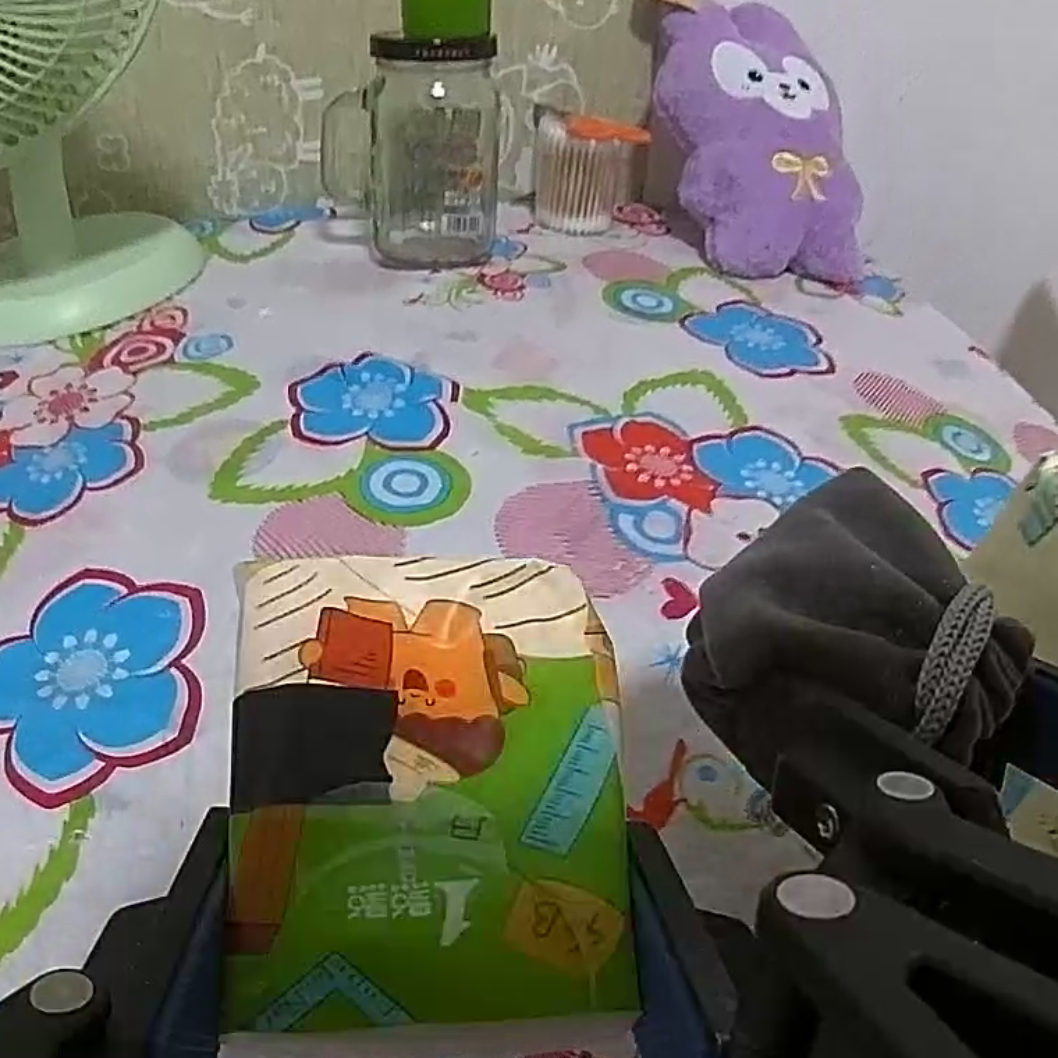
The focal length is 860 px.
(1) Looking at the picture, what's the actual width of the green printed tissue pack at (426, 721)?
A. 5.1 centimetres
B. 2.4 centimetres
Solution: A. 5.1 centimetres
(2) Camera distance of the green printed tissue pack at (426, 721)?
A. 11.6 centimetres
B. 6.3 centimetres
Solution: A. 11.6 centimetres
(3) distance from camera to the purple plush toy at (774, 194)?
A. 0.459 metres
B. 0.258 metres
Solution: A. 0.459 metres
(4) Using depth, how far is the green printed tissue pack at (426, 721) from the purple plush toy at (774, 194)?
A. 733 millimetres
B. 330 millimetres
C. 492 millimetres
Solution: C. 492 millimetres
